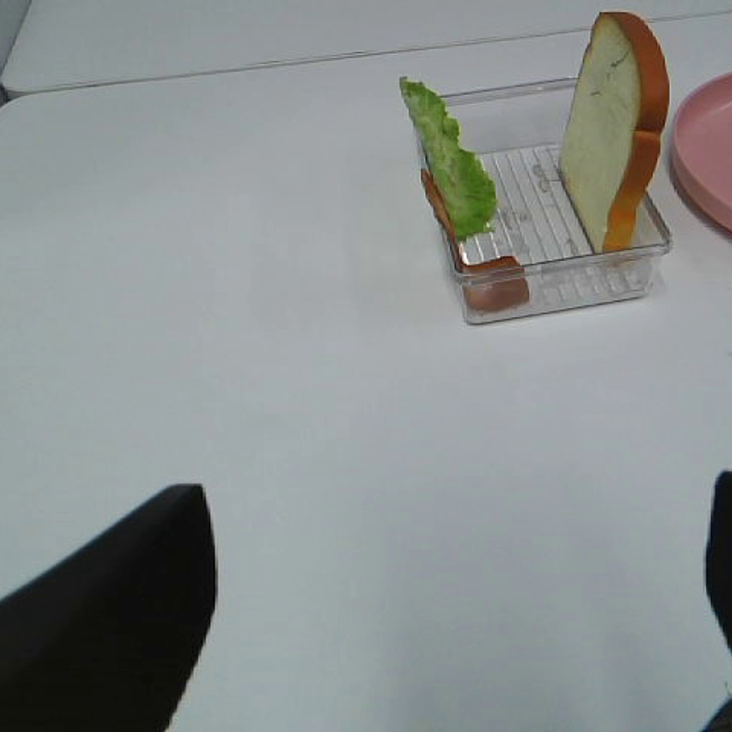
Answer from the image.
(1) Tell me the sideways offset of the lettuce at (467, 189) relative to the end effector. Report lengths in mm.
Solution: Right by 12 millimeters.
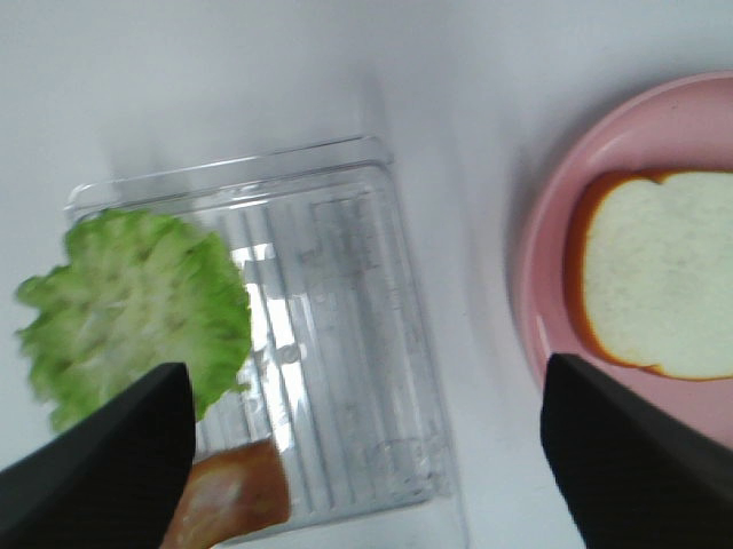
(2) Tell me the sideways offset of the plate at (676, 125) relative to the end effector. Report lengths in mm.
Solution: Right by 155 millimeters.
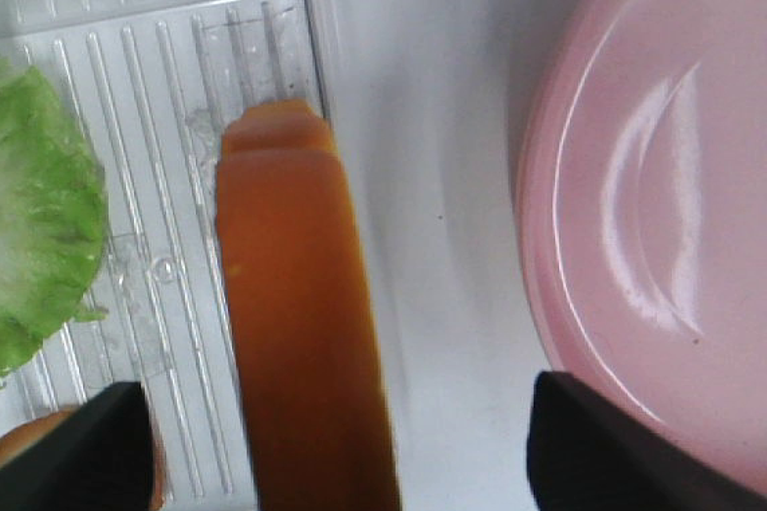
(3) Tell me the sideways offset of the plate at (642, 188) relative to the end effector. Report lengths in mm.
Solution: Right by 96 millimeters.
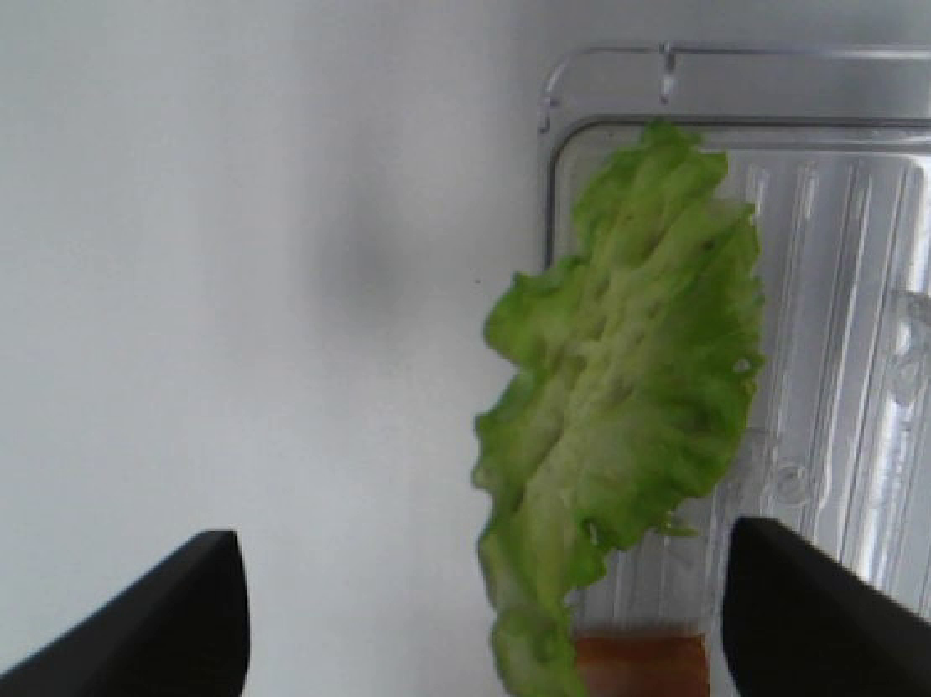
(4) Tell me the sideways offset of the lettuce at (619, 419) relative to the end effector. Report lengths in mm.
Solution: Right by 32 millimeters.
